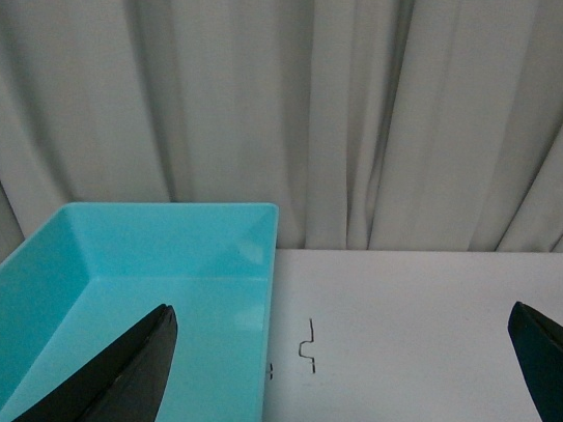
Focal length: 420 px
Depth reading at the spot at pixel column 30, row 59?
It's roughly 44.1 centimeters from the lens.
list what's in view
turquoise bin, white table, grey curtain, black gripper fingers, thin dark marks
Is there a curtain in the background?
Yes, a pale grey curtain hangs across the back.
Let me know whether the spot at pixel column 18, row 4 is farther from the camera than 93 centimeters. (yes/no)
No
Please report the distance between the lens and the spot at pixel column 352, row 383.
It's roughly 37.6 centimeters from the lens.
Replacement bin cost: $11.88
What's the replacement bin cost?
$11.88
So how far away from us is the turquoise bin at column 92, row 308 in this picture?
47.0 centimeters or so.
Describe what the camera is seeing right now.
An empty turquoise bin sits on the left of a white tabletop, with a pale grey curtain hanging behind it. The table to its right is clear apart from some thin dark marks. Two black gripper fingers show at the lower left and right edges.
